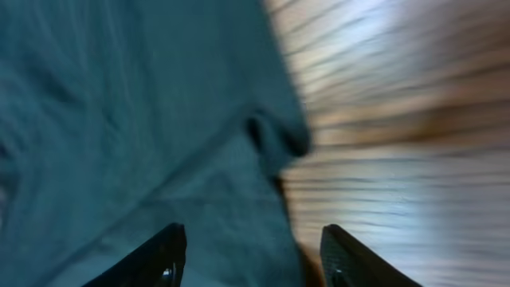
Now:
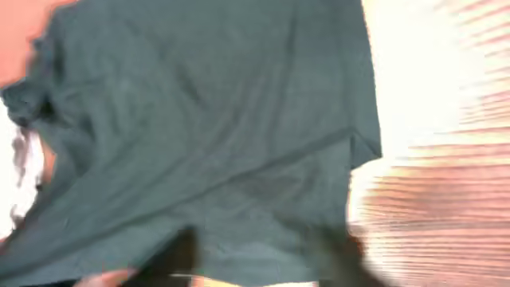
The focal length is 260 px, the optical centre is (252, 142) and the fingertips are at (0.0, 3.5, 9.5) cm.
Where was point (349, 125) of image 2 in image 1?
[246, 101]
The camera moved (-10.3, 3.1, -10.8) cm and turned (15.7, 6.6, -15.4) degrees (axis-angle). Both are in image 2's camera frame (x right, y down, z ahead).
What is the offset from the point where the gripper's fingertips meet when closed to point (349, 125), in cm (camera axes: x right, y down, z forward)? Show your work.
In image 1: (246, 101)
Lens distortion: small
Without the rotation = (246, 101) rotated by (-15.7, -6.6, 15.4) degrees = (218, 168)
Disparity in x = 218 - 349 = -131 px
Pixels from centre = 218 - 252 = -34 px
Depth = (focal length * move right - pixels from centre * move ahead) / disparity = (260 * (-10.3) - (-34) * (-10.8)) / (-131) = (-2678 - 367.2) / (-131) = -3045.2 / (-131) = 23.2 cm
Right of the camera = (x - centre x) * depth / focal length = (349 - 252) * 23.2 / 260 = 8.7 cm
Down from the camera = (y - centre y) * depth / focal length = (125 - 142) * 23.2 / 260 = -1.5 cm
From the fingertips = (right, down, depth) - fingertips = (8.7, -1.5, 23.2) - (0.0, 3.5, 9.5) = (8.7, -5.0, 13.7) cm
Between the fingers? no
